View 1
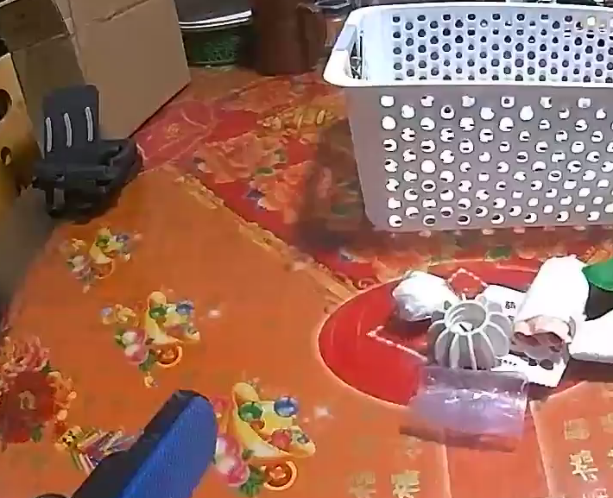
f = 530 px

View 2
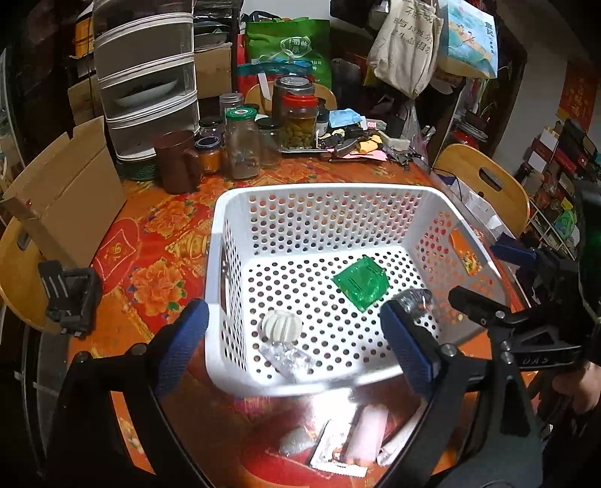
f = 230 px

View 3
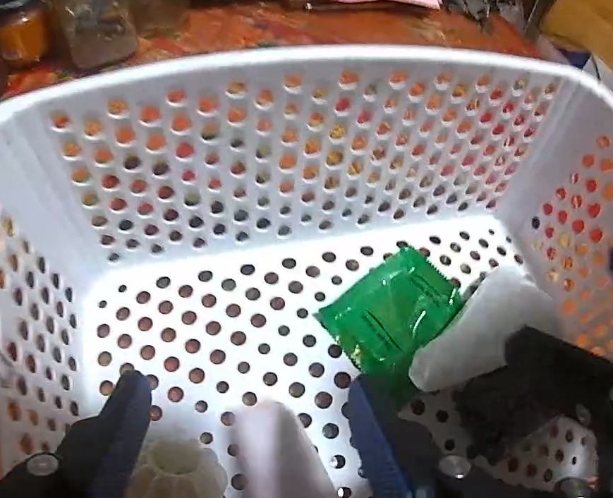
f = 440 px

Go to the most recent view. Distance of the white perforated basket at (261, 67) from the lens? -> Approx. 15.4 cm
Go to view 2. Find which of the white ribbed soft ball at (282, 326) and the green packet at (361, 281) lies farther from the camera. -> The green packet
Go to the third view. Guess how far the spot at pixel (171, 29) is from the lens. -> Approx. 36.4 cm
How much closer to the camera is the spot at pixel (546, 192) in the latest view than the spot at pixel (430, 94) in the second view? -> 51.4 cm
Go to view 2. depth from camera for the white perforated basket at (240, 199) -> Approx. 25.5 cm
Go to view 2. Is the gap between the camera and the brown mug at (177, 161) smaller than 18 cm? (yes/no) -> No
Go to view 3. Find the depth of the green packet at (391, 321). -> Approx. 21.7 cm
